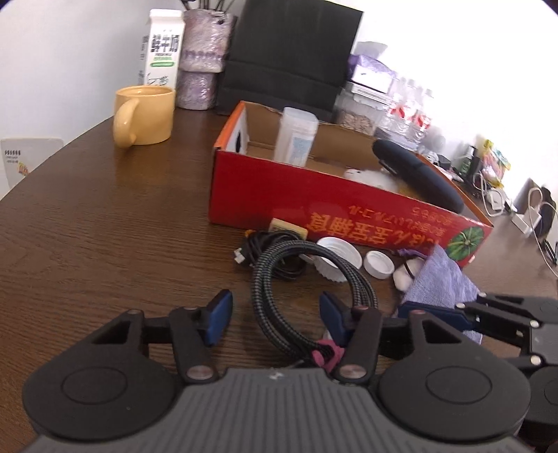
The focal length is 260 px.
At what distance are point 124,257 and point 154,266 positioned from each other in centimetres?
2.7

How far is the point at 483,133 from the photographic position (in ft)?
2.189

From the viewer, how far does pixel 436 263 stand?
0.223 m

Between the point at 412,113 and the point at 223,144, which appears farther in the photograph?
the point at 412,113

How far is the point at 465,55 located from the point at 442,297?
81.3 cm

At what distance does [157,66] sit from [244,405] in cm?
56.8

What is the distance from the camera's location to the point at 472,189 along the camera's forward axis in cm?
67.6

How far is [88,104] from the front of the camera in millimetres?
564

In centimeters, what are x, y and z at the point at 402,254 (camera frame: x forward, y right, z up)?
(24.5, 12.9, -2.2)

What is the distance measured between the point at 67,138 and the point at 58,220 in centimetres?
72.5

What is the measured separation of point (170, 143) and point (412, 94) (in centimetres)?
64.2

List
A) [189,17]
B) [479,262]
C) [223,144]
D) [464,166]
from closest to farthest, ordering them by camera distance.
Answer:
[223,144], [479,262], [189,17], [464,166]

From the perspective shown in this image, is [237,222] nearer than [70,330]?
No

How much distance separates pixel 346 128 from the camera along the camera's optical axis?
39.2cm

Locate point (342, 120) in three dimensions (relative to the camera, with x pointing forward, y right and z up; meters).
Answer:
(0.555, 0.153, 0.263)

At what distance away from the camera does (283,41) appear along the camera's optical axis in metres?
0.448

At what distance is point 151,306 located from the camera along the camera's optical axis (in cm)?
15.2

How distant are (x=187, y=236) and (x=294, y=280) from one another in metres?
0.096

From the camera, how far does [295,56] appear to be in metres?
0.467

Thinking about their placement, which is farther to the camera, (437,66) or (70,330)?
(437,66)

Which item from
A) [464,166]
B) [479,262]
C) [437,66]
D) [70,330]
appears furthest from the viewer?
[464,166]

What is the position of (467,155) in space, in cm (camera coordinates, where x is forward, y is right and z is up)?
(69.0, 65.6, 26.6)

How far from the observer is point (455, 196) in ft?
0.826
